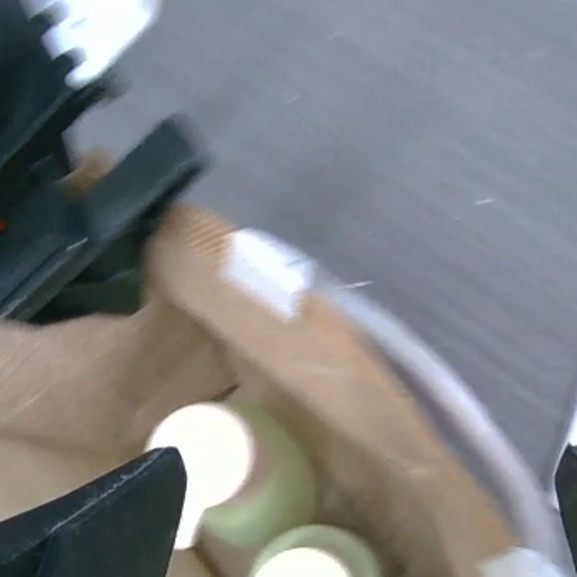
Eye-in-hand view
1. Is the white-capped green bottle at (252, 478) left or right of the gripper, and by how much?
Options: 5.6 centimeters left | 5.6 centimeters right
5.6 centimeters left
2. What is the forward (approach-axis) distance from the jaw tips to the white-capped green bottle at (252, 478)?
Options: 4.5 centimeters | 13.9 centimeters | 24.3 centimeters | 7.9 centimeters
7.9 centimeters
